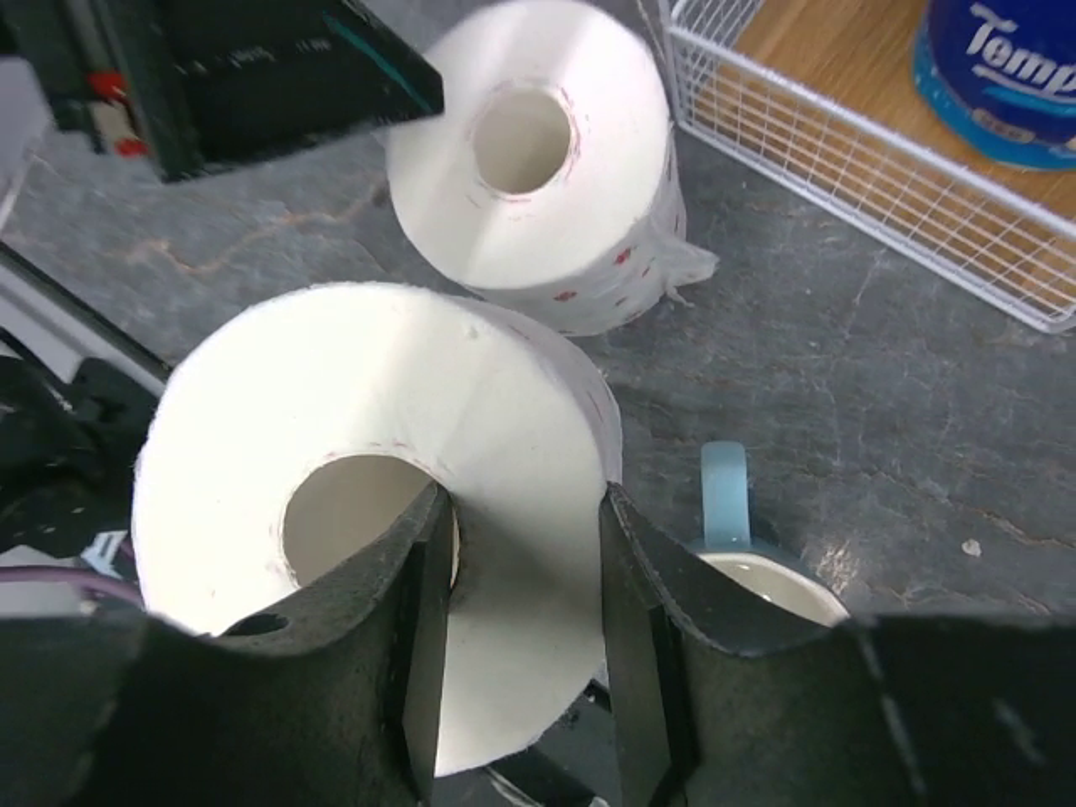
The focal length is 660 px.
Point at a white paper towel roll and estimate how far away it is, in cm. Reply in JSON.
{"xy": [535, 194], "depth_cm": 23.6}
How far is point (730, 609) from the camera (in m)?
0.08
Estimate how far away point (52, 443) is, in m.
0.29
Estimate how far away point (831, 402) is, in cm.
30.9
